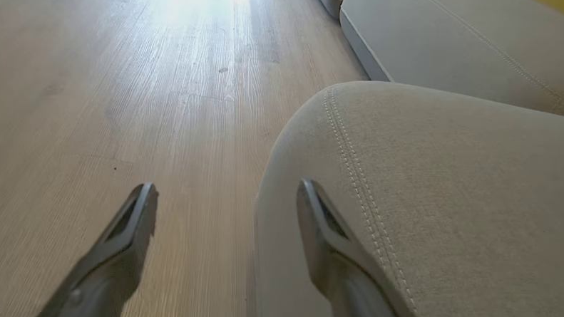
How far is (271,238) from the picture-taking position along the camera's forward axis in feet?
1.366

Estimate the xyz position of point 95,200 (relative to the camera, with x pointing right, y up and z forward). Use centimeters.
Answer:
(-33.6, -7.8, 59.7)

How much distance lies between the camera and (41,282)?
472 mm

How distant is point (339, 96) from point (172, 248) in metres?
0.374

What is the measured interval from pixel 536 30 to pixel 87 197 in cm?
99.7

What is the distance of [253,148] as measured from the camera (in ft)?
2.726

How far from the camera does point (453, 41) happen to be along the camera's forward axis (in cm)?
84.1

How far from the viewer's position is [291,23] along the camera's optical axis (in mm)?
1518

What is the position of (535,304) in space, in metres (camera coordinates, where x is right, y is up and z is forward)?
(0.143, -0.083, 0.227)

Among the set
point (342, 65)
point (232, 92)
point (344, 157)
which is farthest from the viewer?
point (342, 65)

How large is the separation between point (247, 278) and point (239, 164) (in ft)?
0.885

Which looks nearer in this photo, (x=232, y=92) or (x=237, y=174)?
(x=237, y=174)

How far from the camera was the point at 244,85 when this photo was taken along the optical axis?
1.037m

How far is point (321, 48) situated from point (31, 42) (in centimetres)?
101.0

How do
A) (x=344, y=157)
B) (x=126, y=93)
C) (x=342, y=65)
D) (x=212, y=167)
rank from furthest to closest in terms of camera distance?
(x=342, y=65) → (x=126, y=93) → (x=212, y=167) → (x=344, y=157)

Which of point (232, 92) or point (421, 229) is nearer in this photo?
point (421, 229)

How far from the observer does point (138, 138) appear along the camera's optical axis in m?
0.743

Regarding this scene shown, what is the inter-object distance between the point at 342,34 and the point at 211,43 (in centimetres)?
63.9

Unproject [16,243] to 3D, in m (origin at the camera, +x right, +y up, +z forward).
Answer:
(-0.411, -0.136, 0.496)

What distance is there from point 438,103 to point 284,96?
2.252 ft

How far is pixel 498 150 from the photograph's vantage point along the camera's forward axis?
34.0cm

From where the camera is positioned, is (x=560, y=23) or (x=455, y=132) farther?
(x=560, y=23)

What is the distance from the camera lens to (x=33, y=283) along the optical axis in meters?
0.466
